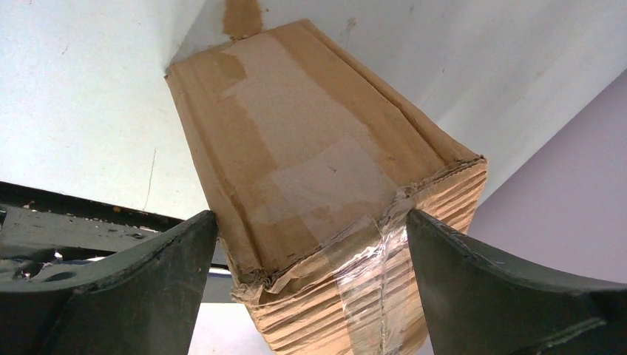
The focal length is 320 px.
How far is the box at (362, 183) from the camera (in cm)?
14.8
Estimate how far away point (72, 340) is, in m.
0.062
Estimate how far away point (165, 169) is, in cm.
30.0
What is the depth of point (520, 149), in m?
0.661
